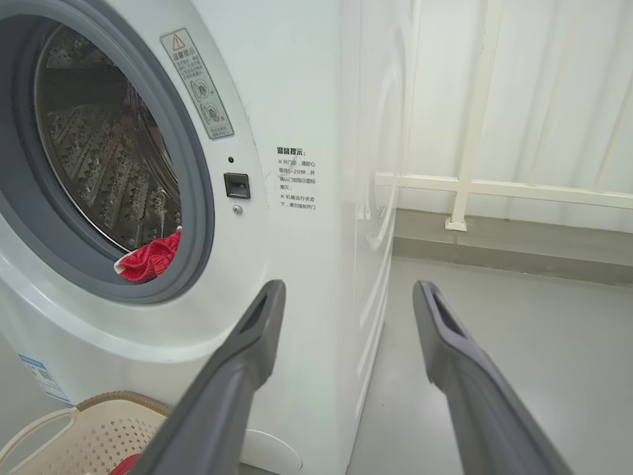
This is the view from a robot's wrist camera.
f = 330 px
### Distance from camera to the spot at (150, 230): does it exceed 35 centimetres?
Yes

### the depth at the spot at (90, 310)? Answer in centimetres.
44.1 centimetres

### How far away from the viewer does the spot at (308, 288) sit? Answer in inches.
10.9 inches

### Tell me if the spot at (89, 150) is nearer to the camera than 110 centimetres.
Yes

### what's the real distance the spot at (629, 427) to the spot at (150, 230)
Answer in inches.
37.0 inches

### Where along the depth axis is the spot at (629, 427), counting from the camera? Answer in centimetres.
49.8 centimetres

